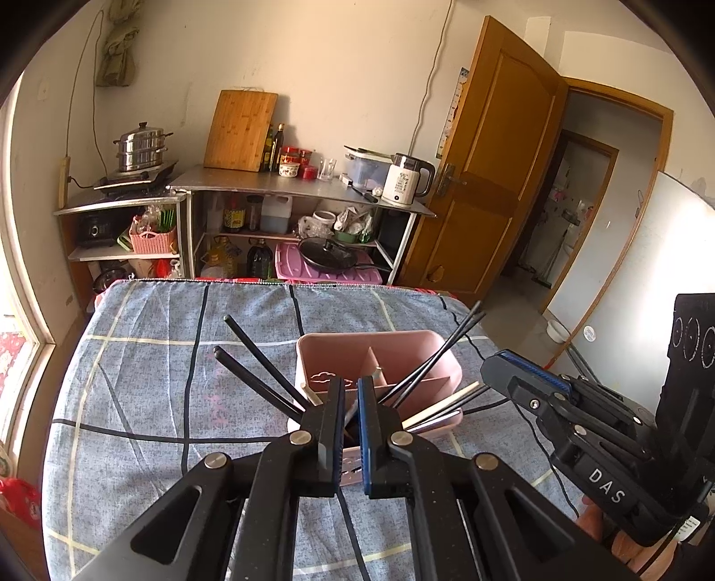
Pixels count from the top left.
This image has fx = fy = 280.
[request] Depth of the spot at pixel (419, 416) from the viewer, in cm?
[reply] 20.3 centimeters
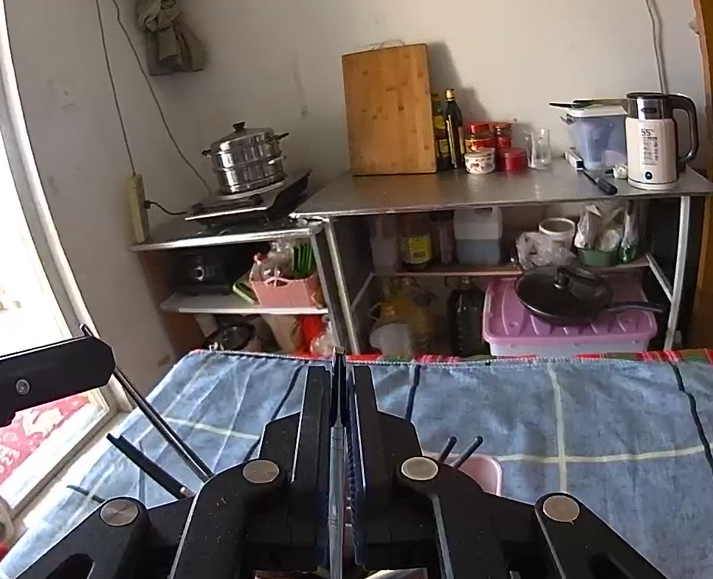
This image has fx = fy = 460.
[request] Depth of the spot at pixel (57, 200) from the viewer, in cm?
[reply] 118.2 centimeters
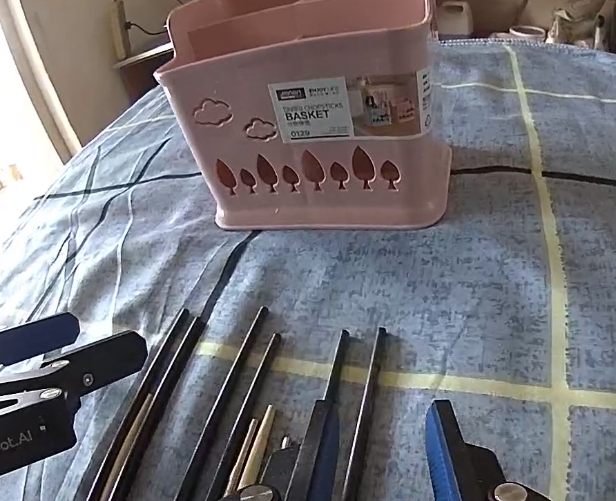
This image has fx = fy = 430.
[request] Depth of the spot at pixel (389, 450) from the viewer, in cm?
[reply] 13.7 centimeters
